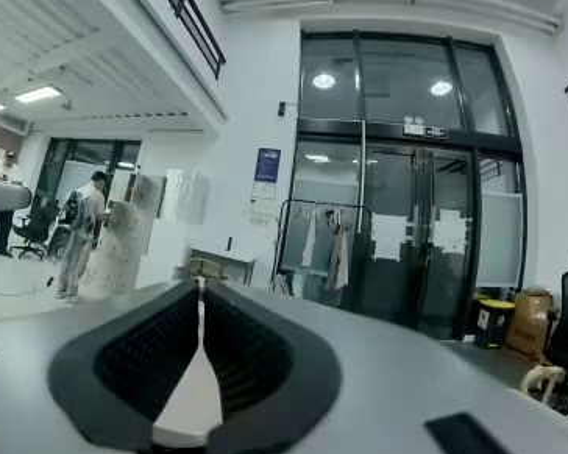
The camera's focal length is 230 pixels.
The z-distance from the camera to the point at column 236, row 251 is 2.8 m.
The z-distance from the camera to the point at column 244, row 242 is 2.8 m.
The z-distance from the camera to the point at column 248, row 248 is 2.8 m.
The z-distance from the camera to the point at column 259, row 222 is 2.8 m.
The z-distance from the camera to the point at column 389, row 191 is 3.0 m.
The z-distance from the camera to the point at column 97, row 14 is 0.8 m.
